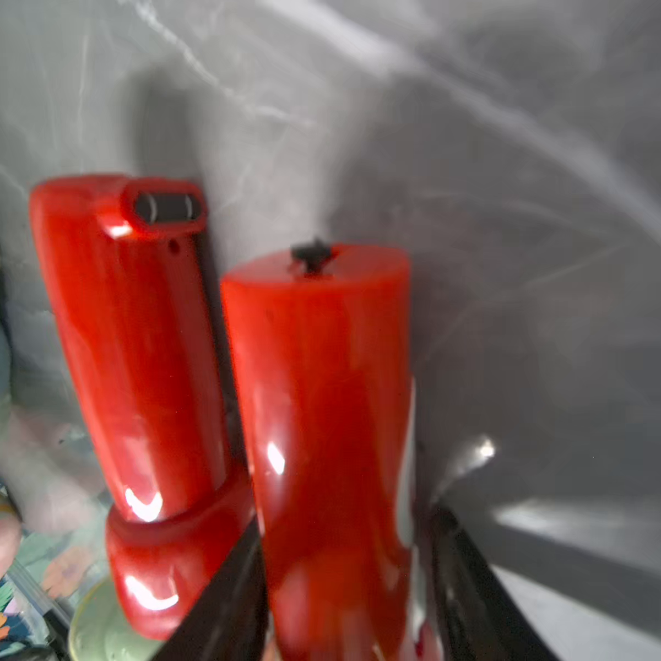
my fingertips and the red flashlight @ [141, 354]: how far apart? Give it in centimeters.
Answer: 6.7 cm
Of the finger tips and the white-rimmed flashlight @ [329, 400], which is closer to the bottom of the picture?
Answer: the finger tips
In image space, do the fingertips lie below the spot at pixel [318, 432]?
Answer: yep
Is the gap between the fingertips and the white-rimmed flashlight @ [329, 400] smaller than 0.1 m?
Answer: yep
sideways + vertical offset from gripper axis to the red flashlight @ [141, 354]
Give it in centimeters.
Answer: left by 5.1 cm; up by 4.0 cm
